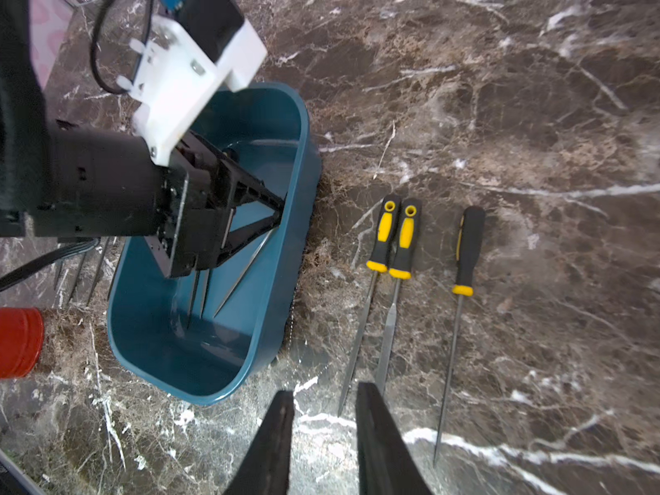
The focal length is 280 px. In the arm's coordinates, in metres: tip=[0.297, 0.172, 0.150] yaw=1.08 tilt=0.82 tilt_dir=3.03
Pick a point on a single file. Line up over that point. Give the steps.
Single file: pixel (467, 249)
Where the gripper would land: (387, 367)
Offset right in the image: about 0.065 m
Offset up in the image: about 0.079 m
Image right, in the arm's axes = (cos(yaw), sin(yaw)) = (cos(1.08), sin(1.08)) = (0.471, 0.882)
Image up, in the arm's axes = (-sin(yaw), cos(yaw)) = (-0.882, 0.471)
Move = offset right * image right + offset up * image up = 0.065 * (0.471, 0.882) + 0.079 * (-0.882, 0.471) = (-0.039, 0.095) m
Target = tip + move = (0.297, 0.172) + (-0.039, 0.095) = (0.258, 0.267) m
Length of the move = sqrt((-0.039)^2 + 0.095^2) = 0.103 m
Already lined up (within 0.02 m)? 0.103 >= 0.02, so no
